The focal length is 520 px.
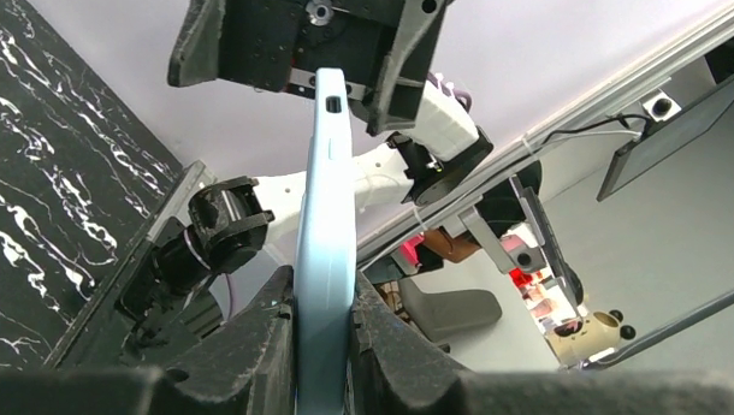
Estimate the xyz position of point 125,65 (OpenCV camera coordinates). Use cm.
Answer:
(-36.6, -21.5, 76.1)

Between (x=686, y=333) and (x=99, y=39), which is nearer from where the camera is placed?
(x=99, y=39)

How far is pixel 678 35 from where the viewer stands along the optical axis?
805 millimetres

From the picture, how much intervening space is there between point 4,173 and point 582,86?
788 millimetres

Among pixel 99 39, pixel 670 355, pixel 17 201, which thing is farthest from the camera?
pixel 670 355

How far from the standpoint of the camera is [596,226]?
356.0 centimetres

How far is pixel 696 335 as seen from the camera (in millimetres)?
2816

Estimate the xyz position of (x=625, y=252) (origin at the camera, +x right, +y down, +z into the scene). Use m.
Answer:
(1.590, 0.276, 3.326)

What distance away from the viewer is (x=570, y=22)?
78.6 centimetres

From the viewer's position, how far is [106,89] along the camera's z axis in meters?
0.733

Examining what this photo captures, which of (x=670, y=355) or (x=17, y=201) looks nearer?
(x=17, y=201)

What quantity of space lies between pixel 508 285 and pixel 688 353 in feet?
3.267

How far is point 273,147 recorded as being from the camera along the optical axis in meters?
0.844

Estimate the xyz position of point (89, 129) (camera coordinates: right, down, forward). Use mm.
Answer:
(-356, -101, 640)

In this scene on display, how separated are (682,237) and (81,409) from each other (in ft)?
12.123

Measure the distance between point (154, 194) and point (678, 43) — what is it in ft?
2.576

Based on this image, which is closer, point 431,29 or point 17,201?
point 431,29

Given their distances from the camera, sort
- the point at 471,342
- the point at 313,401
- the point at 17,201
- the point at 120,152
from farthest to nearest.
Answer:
the point at 471,342 > the point at 120,152 > the point at 17,201 > the point at 313,401

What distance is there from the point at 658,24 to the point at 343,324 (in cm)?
86.4

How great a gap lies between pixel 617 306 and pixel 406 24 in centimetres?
327.4

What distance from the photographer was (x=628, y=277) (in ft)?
10.528

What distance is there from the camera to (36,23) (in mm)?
668

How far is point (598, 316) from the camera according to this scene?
9.951ft
